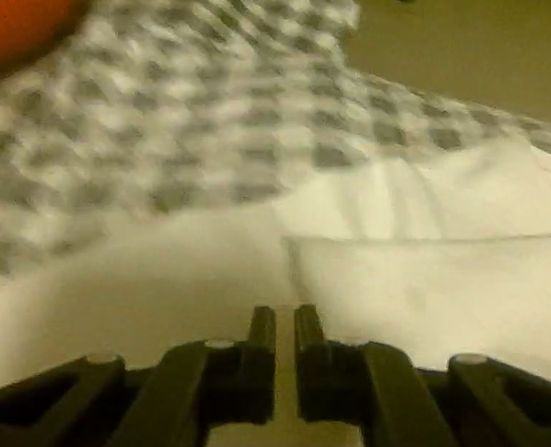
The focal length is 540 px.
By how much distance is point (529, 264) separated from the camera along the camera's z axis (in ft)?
0.713

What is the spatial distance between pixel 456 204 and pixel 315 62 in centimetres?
14.2

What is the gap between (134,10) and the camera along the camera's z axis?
349 mm

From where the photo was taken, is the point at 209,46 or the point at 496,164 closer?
the point at 496,164

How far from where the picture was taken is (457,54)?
1.136m

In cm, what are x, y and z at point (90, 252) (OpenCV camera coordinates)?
(-7.1, 1.2, 20.0)

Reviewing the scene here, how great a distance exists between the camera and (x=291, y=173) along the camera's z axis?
0.782 feet

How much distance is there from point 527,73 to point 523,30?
0.235m

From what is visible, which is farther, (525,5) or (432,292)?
(525,5)

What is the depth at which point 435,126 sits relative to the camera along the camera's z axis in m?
0.294

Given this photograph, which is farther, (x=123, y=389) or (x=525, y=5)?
(x=525, y=5)

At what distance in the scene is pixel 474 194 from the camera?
0.241 meters

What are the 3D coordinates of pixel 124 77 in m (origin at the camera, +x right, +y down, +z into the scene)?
(-0.087, -0.083, 0.295)

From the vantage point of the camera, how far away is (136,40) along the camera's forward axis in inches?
12.39

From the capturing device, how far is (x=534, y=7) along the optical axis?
138.5 centimetres

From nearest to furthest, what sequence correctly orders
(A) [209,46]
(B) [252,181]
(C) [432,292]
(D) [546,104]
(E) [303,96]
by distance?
(C) [432,292], (B) [252,181], (E) [303,96], (A) [209,46], (D) [546,104]

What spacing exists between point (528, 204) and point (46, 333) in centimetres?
21.5

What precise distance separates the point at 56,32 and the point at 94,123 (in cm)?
8.5

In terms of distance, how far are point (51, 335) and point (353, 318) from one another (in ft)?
0.355

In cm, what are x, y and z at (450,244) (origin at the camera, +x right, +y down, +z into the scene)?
(7.2, 0.9, 21.7)

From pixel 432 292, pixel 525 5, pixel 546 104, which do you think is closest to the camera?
pixel 432 292

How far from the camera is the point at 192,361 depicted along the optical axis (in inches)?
3.83

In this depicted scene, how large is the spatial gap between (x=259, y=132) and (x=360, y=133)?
0.174 feet
